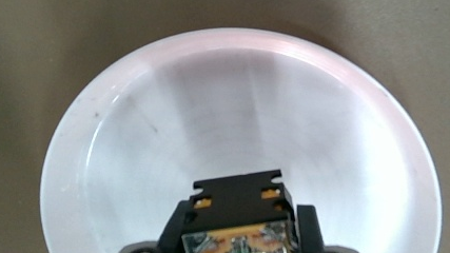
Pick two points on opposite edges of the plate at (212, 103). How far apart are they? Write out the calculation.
True span ≈ 17.0 cm
Opposite edges: (49, 148), (428, 152)
Span in pixels = √((428 − 49)² + (152 − 148)²) = 379 px
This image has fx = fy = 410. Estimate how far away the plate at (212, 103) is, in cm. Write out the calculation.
Distance = focal length × true span / span in pixels = 410 × 17.0 / 379 = 18.4 cm
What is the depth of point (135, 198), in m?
0.200
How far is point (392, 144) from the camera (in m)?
0.185
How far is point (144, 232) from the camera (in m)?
0.205
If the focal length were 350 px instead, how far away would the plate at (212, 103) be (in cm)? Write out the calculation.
Distance = focal length × true span / span in pixels = 350 × 17.0 / 379 = 15.7 cm
